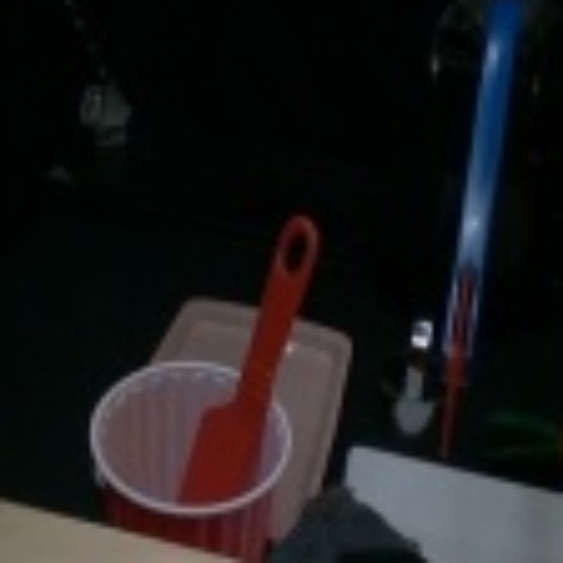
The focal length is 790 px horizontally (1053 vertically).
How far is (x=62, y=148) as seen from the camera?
872 mm

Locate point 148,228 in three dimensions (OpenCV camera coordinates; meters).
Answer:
(-0.126, -0.036, 0.768)

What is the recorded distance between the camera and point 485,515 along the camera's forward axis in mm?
525

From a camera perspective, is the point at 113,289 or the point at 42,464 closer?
the point at 42,464

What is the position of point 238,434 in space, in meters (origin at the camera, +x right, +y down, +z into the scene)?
(-0.022, 0.061, 0.413)

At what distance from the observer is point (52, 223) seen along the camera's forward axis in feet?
2.489

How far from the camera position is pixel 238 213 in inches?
31.70

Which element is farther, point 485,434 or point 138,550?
point 485,434

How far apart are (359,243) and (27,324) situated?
316 millimetres

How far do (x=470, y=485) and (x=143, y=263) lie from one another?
1.095 feet

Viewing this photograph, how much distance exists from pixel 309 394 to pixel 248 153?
1.193ft

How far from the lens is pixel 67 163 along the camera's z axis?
865 mm

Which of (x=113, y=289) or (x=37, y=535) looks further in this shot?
(x=113, y=289)

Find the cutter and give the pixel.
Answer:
(475,193)

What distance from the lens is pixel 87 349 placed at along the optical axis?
622mm

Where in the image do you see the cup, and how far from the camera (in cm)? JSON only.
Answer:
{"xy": [193, 444], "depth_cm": 42.8}

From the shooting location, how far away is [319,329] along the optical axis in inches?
25.81

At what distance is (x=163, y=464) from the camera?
1.408 ft

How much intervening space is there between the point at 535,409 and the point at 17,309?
1.393 feet
